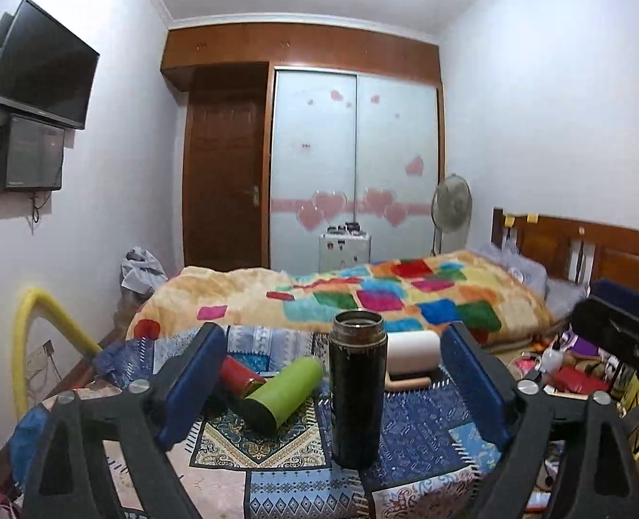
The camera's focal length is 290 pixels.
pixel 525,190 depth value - 1.4 m
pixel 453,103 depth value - 2.1 m
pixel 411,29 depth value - 2.0 m
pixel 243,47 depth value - 2.0 m
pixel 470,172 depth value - 2.0 m
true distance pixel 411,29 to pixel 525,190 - 1.9 m
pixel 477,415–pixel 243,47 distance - 2.7 m
